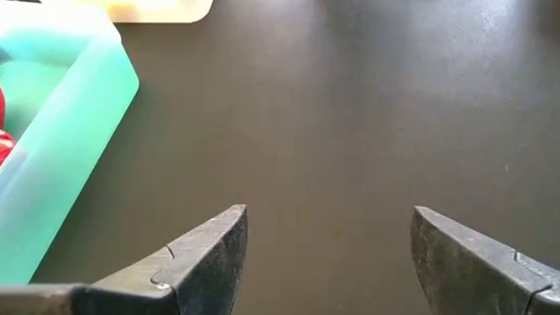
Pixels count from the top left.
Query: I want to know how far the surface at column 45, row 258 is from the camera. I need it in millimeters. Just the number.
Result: 243
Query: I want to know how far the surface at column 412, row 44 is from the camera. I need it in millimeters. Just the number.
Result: 288
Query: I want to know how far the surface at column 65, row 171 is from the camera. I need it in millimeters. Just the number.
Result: 249
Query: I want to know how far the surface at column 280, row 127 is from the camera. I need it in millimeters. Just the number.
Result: 267
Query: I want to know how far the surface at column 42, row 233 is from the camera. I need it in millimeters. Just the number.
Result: 239
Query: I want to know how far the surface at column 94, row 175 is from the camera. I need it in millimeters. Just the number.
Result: 272
